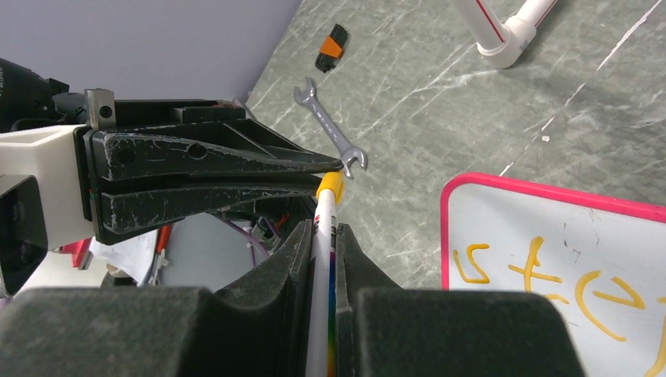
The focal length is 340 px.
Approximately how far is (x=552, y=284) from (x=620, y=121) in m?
0.20

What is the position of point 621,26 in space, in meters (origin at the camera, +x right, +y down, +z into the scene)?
(0.266, -0.151, 0.318)

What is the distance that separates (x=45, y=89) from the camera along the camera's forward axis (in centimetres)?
20.4

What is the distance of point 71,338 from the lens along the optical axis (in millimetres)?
31

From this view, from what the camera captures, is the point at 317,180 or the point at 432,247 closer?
the point at 317,180

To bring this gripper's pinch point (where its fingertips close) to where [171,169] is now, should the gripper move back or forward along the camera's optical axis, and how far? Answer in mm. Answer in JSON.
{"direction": "forward", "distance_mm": 26}

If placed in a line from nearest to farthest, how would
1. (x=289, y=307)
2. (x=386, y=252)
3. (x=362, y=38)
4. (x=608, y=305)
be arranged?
(x=289, y=307)
(x=608, y=305)
(x=386, y=252)
(x=362, y=38)

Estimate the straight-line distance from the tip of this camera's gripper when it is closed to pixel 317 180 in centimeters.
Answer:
6.0

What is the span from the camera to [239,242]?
0.66 m

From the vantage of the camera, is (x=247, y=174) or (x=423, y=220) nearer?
(x=247, y=174)

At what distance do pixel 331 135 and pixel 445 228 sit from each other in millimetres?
323

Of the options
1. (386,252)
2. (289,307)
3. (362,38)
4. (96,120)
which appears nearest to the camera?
(289,307)

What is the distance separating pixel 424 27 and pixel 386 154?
179 millimetres

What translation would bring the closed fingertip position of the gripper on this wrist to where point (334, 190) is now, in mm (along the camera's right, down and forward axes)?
(3, -17, 38)

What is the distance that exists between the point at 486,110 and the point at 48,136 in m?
0.39

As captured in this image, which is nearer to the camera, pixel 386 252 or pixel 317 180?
pixel 317 180

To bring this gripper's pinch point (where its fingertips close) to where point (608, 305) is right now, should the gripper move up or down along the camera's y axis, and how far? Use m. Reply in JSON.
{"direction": "down", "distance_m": 0.047}

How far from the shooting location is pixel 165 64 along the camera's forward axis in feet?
2.04

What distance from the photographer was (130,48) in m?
0.58

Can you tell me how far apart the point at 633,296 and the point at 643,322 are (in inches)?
0.62

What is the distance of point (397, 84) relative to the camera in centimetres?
47.4

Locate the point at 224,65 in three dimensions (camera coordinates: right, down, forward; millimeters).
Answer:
(-232, -244, 684)

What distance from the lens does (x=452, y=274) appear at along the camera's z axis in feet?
0.85

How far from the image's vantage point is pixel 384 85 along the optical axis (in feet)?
1.60

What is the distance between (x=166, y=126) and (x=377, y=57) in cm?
38.6

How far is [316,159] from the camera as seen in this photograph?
0.20m

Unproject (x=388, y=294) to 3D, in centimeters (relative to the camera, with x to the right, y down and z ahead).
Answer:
(0.5, 1.1, 3.4)
